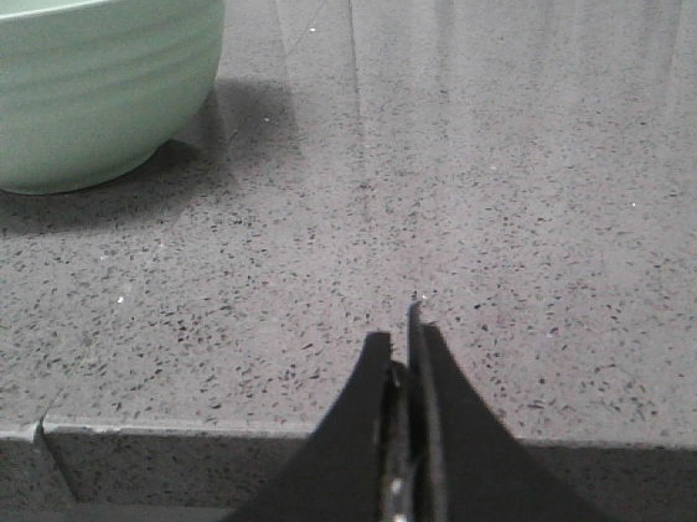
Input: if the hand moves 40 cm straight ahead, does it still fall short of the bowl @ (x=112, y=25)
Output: Nope
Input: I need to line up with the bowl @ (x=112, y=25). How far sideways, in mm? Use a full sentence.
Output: The sideways correction needed to align the end effector with the bowl @ (x=112, y=25) is 112 mm left.
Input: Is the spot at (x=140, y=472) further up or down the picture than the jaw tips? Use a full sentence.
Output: The spot at (x=140, y=472) is further down in the picture.
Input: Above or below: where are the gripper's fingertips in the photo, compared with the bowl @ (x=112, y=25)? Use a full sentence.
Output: In the photo, the gripper's fingertips are below the bowl @ (x=112, y=25).
